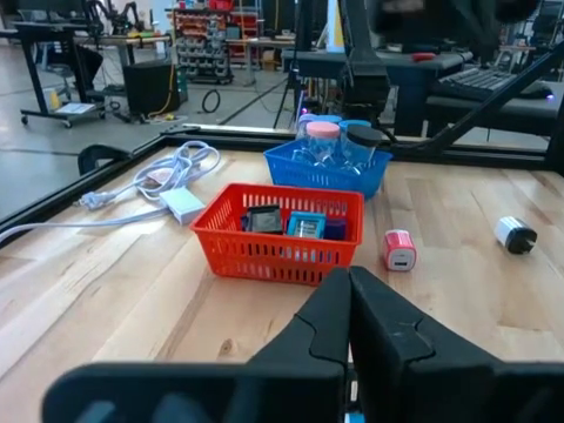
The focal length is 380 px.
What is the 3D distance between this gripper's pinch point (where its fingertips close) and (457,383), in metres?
0.067

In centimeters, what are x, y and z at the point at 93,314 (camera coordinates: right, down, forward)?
(-15.7, 8.6, 33.0)

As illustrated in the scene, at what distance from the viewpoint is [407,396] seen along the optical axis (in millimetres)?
57

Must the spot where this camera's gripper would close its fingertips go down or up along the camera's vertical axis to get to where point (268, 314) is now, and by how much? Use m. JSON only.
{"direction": "down", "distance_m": 0.068}

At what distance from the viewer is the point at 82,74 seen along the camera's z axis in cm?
399.8

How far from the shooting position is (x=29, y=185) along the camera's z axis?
281.7 centimetres

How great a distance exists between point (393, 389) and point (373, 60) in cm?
65.5

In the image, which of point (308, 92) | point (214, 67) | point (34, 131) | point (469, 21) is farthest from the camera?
point (214, 67)

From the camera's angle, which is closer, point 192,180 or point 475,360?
point 475,360

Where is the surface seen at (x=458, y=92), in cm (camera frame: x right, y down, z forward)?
(43.3, -29.3, 89.8)

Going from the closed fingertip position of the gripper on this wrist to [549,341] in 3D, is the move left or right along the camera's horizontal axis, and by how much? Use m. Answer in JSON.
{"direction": "right", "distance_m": 0.195}

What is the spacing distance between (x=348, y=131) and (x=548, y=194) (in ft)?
1.129

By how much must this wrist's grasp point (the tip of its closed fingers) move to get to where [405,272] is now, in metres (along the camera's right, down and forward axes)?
(0.106, 0.041, 0.268)

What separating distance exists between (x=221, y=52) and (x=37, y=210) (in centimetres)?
498.6

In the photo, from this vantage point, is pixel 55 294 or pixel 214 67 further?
pixel 214 67

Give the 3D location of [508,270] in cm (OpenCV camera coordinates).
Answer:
(23.3, 6.1, 37.2)

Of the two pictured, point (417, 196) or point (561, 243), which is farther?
point (417, 196)

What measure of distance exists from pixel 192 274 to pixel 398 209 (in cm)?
28.1

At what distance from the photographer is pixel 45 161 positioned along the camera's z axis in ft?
10.585

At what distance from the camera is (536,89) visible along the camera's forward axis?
2.888ft

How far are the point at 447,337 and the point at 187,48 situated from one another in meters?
5.437

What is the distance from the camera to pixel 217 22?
4.838 m

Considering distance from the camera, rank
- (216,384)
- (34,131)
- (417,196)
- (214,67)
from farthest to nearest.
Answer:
(214,67) > (34,131) > (417,196) > (216,384)

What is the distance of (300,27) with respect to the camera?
1.126m

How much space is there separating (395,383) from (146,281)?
345 millimetres

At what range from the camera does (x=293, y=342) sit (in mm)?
63

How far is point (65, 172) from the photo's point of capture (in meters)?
3.019
